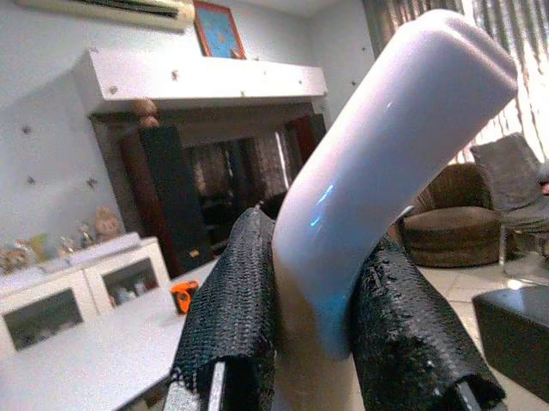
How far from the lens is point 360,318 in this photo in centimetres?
6.4

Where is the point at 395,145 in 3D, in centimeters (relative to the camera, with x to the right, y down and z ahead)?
(2.3, -1.1, 6.5)

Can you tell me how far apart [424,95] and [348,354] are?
0.06 metres

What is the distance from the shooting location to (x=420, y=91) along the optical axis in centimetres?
6.3

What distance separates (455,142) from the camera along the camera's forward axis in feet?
0.22

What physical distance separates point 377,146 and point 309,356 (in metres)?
0.05

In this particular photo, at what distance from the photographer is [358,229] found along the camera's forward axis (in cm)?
6.9

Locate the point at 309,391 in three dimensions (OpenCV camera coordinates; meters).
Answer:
(0.008, 0.044, 0.082)

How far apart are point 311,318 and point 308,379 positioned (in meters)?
0.02

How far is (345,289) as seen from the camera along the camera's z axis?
7.2 centimetres

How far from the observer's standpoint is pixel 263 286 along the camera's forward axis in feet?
0.21

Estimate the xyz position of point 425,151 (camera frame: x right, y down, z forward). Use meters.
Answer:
(0.028, -0.010, 0.066)

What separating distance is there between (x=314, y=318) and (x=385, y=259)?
0.064 feet

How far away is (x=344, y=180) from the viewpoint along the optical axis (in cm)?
6.8

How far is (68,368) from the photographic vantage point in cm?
83.8

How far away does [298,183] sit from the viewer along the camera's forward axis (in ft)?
0.24

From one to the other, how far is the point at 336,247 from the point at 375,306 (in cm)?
1.3
